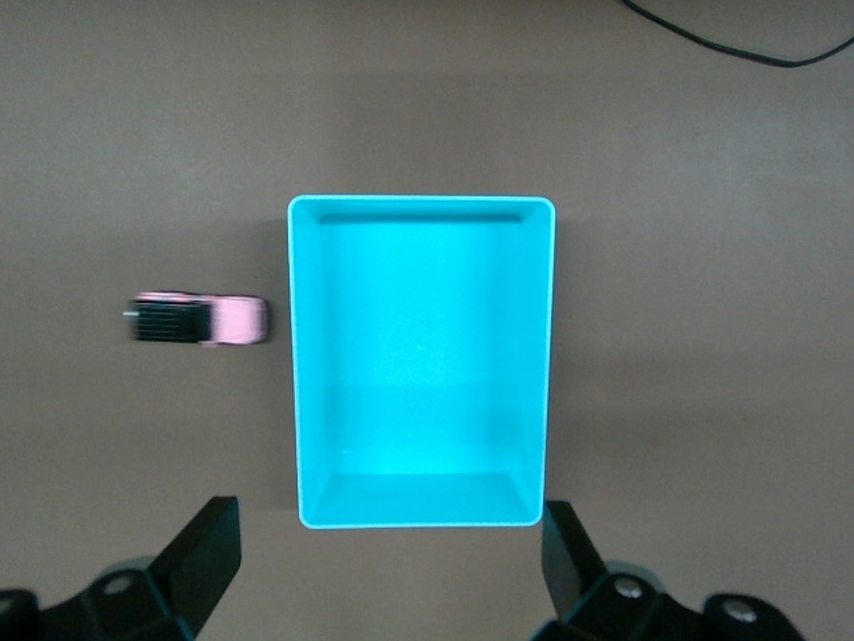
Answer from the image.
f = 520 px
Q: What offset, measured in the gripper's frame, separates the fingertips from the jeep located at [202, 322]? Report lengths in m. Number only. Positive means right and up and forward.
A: -0.218, 0.018, 0.366
